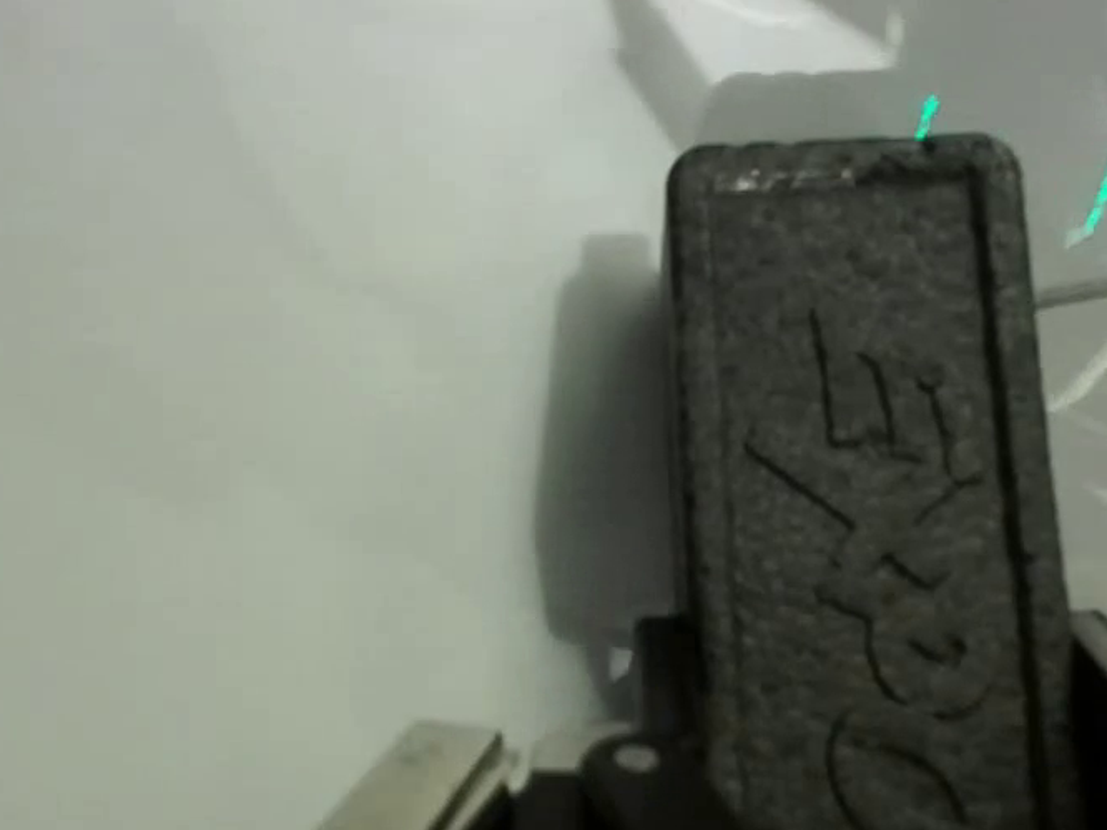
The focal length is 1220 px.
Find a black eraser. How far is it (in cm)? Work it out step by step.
Position in the image: (860, 386)
Edge pixels: (681, 573), (1056, 529)
Size in the image = √((1056 - 681)² + (573 - 529)²) = 378 px
True size ≈ 4.9 cm
Depth = focal length × true size / size in the image = 1220 × 4.9 / 378 = 15.8 cm
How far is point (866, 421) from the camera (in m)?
0.162
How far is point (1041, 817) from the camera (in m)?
0.153
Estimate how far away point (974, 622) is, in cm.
15.8
